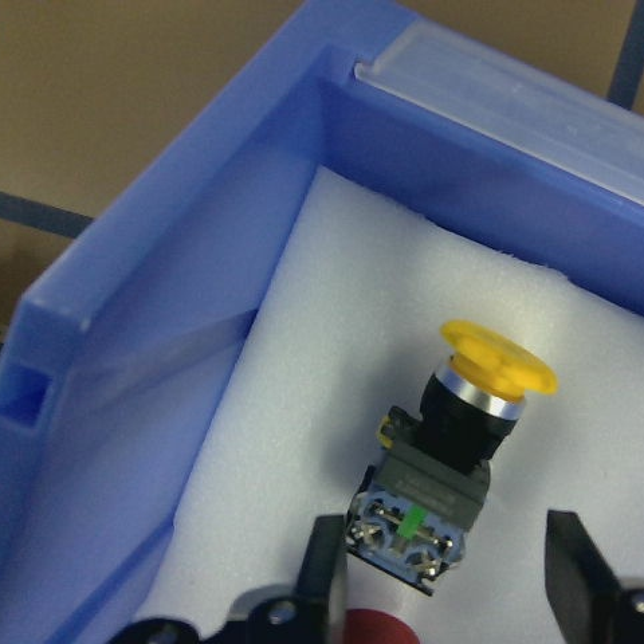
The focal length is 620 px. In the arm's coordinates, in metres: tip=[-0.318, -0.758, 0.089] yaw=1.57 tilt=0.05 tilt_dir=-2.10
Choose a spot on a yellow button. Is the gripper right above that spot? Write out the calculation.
Yellow button: at (456, 462)
Where the gripper would land: (443, 507)
Gap right in the image: about 0.004 m
Gap up in the image: about 0.013 m
Image right, in the arm's axes = (cos(yaw), sin(yaw)) = (cos(1.57), sin(1.57)) = (0.001, 1.000)
Image up, in the arm's axes = (-sin(yaw), cos(yaw)) = (-1.000, 0.001)
Move = gap right * image right + gap up * image up = 0.004 * (0.001, 1.000) + 0.013 * (-1.000, 0.001) = (-0.013, 0.004) m
Goal = tip + move = (-0.318, -0.758) + (-0.013, 0.004) = (-0.331, -0.754) m
Distance to move = sqrt((-0.013)^2 + 0.004^2) = 0.014 m
Lined up (within 0.02 m)? 0.014 < 0.02, so yes
